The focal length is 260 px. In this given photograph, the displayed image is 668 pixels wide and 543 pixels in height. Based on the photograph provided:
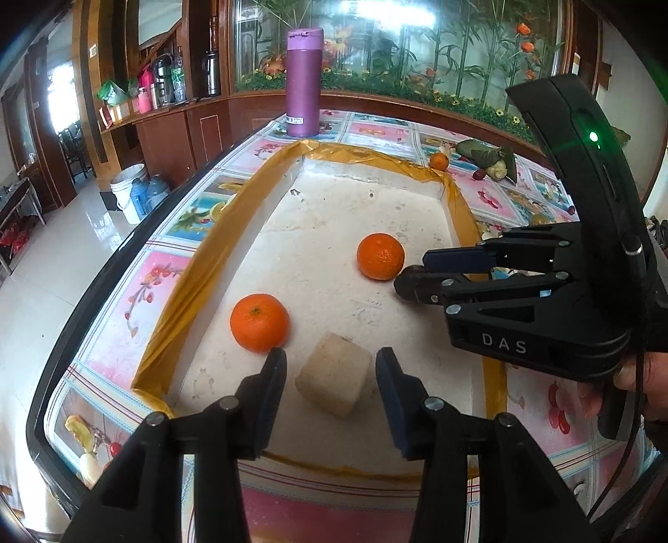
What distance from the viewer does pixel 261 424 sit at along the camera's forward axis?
70mm

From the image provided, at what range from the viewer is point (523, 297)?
92 millimetres

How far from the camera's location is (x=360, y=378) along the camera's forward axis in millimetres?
124

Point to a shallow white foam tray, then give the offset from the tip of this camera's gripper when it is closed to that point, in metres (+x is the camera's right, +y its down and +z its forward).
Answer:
(342,234), offset (0.012, -0.083, 0.096)

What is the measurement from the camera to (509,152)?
34.2 centimetres

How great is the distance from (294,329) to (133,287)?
15.1 cm

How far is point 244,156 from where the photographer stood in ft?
1.098

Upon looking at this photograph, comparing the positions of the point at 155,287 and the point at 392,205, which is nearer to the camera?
the point at 155,287

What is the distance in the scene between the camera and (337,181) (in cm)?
28.3

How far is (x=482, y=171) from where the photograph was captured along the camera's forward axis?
347 millimetres

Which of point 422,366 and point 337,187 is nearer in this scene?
point 422,366

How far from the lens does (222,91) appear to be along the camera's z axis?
100.0cm

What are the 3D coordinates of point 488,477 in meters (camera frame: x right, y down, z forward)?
(0.044, 0.052, 0.046)

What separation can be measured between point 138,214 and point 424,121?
1.757 m

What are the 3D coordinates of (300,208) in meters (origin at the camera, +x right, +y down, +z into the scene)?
(-0.029, -0.079, 0.246)

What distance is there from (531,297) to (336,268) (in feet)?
0.468

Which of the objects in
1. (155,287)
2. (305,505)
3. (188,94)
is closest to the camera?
(305,505)

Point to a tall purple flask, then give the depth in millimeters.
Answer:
(304, 84), 338 millimeters

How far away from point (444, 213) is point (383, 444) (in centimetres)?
24.1
